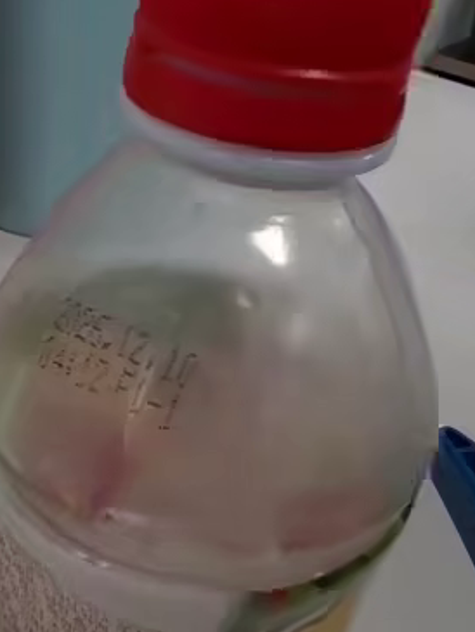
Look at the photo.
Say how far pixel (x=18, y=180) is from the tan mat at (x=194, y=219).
I can't answer that: there isn't a tan mat in the photo.
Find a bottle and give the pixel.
(x=205, y=397)
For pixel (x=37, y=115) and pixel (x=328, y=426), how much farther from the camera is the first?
26cm.
